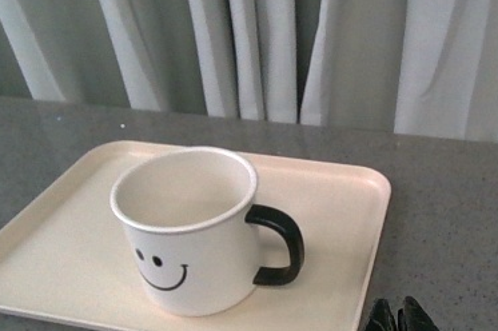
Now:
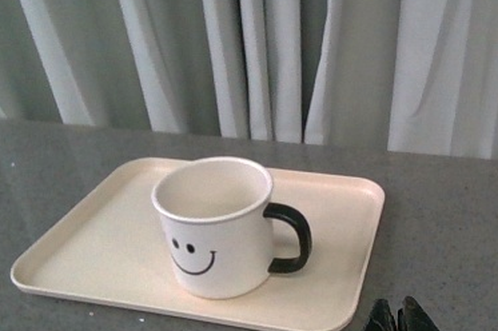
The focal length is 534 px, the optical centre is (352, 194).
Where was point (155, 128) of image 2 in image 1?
[134, 105]
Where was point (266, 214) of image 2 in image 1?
[248, 219]
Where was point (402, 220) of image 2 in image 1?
[411, 218]
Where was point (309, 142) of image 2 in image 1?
[305, 122]
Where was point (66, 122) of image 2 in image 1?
[35, 97]
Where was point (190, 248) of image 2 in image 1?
[157, 261]
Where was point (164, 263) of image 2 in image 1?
[133, 272]
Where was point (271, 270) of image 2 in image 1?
[257, 281]
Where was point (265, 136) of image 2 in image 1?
[255, 116]
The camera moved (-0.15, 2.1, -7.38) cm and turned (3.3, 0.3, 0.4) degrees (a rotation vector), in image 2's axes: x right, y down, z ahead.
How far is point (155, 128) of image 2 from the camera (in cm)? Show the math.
Same point in image 1: (134, 105)
Lens distortion: small
Corrected for the turn = (134, 105) rotated by (-3.3, -0.3, -0.4) degrees = (132, 138)
Parallax in x = 132 - 155 = -23 px
Pixels from centre = 132 - 352 = -220 px
Depth = (focal length * move right - pixels from centre * move ahead) / parallax = (534 * (-0.15) - (-220) * (-7.38)) / (-23) = (-80.1 - 1623.6) / (-23) = -1703.7 / (-23) = 74.1 cm
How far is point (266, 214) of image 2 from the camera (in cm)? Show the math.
Same point in image 1: (248, 219)
Lens distortion: small
Corrected for the turn = (248, 219) rotated by (-3.3, -0.3, -0.4) degrees = (245, 251)
Parallax in y = 251 - 214 = 37 px
Pixels from centre = 251 - 194 = 57 px
Depth = (focal length * move down - pixels from centre * move ahead) / parallax = (534 * 2.1 - 57 * (-7.38)) / 37 = (1121.4 - (-420.66)) / 37 = 1542.06 / 37 = 41.7 cm
